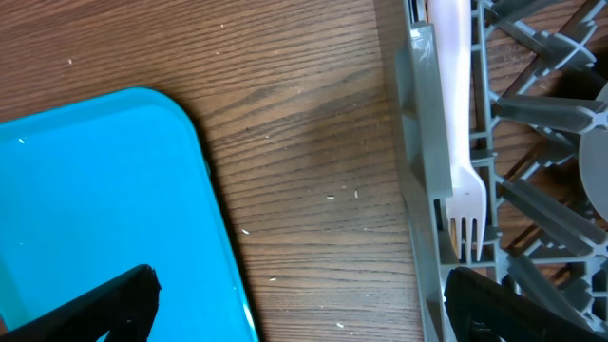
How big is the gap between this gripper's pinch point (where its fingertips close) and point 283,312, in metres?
0.205

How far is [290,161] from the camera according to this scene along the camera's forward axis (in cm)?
24.1

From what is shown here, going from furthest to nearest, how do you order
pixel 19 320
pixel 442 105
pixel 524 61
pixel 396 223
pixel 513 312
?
1. pixel 19 320
2. pixel 396 223
3. pixel 524 61
4. pixel 442 105
5. pixel 513 312

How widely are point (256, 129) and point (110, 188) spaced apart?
0.155 metres

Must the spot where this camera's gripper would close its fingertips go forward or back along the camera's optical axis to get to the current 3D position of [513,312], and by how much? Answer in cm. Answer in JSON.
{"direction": "back", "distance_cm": 2.9}

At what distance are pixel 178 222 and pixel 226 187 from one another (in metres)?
0.060

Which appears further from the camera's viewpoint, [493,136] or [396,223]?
[396,223]

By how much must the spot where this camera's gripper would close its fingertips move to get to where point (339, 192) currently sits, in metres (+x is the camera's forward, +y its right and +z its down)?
(0.143, 0.030, -0.017)

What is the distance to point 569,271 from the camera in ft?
0.679

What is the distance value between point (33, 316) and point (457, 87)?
0.486 meters

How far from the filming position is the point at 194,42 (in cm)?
23.5

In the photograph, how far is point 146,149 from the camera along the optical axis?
0.866ft

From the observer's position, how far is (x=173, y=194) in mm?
269

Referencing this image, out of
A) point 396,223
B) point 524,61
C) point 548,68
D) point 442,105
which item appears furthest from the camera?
point 396,223

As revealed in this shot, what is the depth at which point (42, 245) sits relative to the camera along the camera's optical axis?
0.322m

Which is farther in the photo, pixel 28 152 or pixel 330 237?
pixel 28 152

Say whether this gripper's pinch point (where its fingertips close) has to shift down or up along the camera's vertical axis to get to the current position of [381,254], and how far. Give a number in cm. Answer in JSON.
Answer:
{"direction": "down", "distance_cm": 3.2}

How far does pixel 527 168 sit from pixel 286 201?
0.169 meters

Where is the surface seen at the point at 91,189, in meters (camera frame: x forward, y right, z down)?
(0.289, -0.198, 0.019)

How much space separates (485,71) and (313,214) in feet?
0.497

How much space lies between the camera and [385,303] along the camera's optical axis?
0.252m

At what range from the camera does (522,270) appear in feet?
0.638

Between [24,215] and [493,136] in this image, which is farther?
[24,215]

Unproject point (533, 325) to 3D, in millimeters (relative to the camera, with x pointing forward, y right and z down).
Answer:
(61, 46, 31)

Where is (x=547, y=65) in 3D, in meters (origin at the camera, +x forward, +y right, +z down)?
(0.170, 0.137, -0.058)

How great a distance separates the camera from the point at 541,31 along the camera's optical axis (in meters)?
0.168

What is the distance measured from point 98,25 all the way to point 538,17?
316 mm
